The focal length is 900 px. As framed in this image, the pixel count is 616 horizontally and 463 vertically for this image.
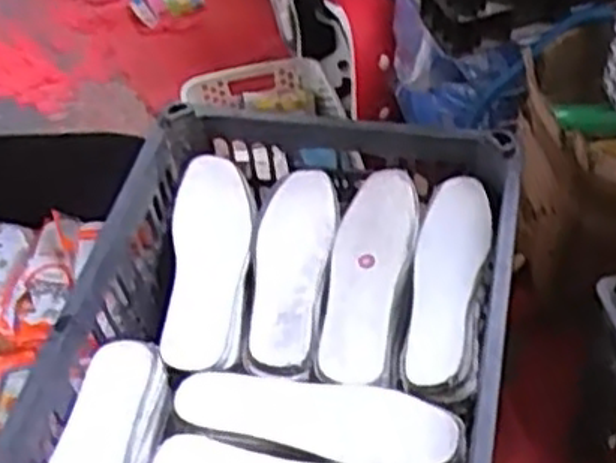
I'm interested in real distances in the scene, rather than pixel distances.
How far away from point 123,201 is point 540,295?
17.47 inches

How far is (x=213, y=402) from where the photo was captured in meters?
0.72

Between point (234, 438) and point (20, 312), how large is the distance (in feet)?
1.43

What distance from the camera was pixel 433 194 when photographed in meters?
0.84

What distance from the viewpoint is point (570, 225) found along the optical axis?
0.86 m

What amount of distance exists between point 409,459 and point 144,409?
0.740 feet

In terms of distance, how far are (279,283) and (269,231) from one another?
6.7 centimetres

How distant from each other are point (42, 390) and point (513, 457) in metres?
0.46

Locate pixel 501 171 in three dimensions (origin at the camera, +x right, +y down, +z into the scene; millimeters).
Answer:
(174, -53, 800)

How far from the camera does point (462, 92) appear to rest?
39.36 inches

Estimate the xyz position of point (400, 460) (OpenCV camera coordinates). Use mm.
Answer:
(70, 173, 664)

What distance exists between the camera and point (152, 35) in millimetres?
1492

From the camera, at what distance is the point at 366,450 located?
672 millimetres

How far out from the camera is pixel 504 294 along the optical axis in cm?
69.5

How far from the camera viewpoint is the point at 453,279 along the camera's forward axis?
0.77 metres

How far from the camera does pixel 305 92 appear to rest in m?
1.24

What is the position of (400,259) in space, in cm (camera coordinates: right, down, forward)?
(8.5, 2.7, 81.2)
